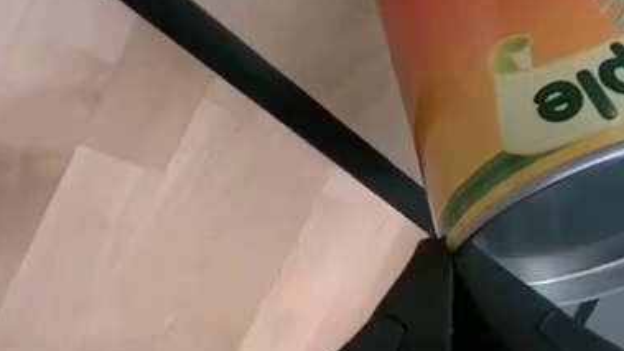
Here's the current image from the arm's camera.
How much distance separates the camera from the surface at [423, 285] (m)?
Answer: 0.082
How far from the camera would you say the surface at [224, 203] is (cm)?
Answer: 34.5
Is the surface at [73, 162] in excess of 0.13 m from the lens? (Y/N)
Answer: Y.
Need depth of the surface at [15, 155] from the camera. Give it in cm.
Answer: 30.8
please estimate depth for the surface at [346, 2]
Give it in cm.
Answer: 32.5
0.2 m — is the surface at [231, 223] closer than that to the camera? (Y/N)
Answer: N.
